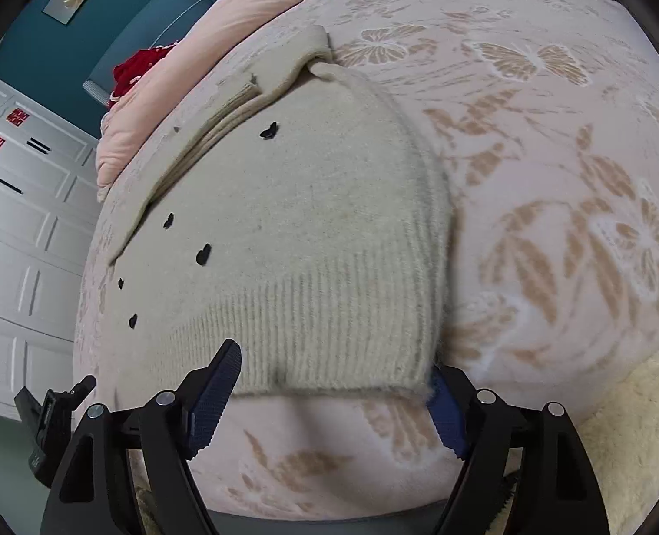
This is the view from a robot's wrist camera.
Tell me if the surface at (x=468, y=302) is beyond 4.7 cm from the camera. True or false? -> true
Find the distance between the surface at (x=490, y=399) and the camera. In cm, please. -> 6.8
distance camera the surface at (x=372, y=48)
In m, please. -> 0.230
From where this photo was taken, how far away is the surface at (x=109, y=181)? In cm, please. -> 82.1
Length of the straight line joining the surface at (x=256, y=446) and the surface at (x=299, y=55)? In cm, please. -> 37.0
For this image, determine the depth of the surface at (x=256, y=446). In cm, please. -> 13.8
